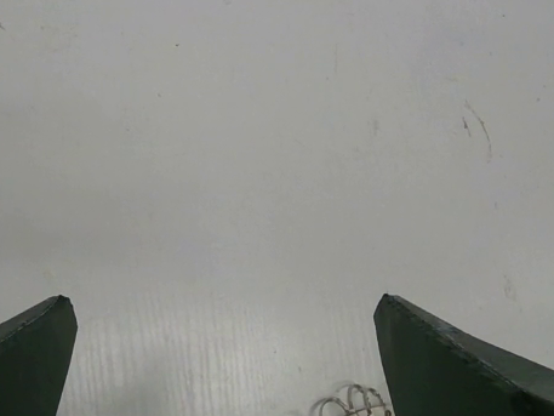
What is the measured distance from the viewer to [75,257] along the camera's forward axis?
240 millimetres

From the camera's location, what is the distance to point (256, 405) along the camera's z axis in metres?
0.254

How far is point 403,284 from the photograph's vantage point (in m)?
0.315

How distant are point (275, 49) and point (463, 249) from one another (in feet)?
0.565

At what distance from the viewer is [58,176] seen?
0.249 m

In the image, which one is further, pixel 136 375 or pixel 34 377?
pixel 136 375

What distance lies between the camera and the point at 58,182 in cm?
24.8

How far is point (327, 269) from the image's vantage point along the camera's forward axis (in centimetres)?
29.6

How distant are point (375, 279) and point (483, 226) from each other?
0.098 m

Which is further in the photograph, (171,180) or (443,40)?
(443,40)

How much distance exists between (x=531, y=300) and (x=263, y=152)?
0.205m

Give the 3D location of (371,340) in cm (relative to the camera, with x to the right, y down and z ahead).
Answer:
(5.2, 7.4, 29.4)

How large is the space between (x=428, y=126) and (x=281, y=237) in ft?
0.465

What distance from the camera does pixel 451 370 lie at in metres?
0.102

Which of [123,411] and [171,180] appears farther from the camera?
[171,180]

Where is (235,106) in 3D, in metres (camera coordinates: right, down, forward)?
(-0.024, -0.058, 0.304)

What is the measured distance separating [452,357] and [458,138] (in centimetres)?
29.7

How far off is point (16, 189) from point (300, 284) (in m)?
0.151

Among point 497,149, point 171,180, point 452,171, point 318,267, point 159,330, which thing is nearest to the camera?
point 159,330

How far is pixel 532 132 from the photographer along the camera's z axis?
1.348 ft

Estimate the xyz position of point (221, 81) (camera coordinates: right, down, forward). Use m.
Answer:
(-0.033, -0.072, 0.305)

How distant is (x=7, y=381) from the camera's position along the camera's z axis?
9.8 centimetres

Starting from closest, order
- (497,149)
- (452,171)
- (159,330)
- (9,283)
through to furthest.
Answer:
(9,283) < (159,330) < (452,171) < (497,149)
